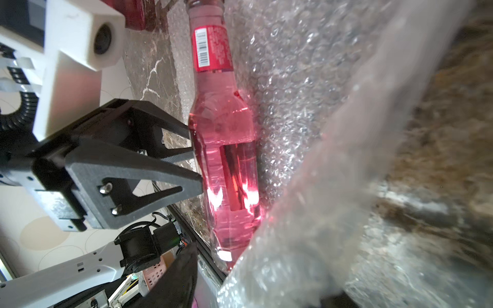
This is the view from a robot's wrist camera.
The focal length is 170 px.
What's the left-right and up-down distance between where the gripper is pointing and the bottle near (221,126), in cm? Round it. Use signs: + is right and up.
(-2, 5)
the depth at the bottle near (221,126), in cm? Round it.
13
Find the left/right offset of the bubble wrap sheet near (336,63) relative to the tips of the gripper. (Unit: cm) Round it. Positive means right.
5
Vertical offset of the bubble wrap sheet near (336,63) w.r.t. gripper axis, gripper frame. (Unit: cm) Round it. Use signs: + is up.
9
